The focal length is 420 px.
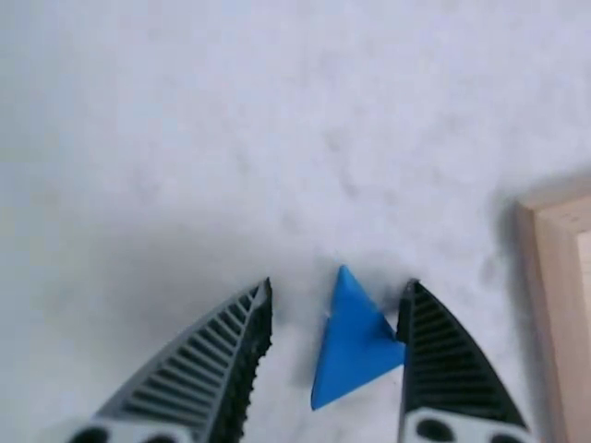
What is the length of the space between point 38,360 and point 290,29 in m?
0.121

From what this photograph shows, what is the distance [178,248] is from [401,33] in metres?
0.077

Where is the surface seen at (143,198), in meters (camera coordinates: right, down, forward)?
(-0.039, -0.006, 0.108)

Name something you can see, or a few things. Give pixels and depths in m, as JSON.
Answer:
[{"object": "small blue triangle", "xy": [352, 340], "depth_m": 0.117}]

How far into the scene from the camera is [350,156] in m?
0.104

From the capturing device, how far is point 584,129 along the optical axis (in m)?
0.101

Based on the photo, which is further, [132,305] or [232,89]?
[132,305]

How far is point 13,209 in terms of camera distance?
11.0 cm

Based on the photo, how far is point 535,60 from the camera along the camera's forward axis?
95 mm

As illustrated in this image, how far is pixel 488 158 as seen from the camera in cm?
10.3

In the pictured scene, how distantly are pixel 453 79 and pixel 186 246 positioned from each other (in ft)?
0.259

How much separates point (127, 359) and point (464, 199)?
0.356 ft

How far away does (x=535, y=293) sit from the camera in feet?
0.386

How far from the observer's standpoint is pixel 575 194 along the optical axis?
0.104m

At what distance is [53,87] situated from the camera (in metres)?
0.098

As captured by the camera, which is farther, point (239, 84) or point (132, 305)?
point (132, 305)

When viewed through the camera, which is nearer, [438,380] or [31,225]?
[438,380]

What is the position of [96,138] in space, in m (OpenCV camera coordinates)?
(-0.049, -0.021, 0.103)
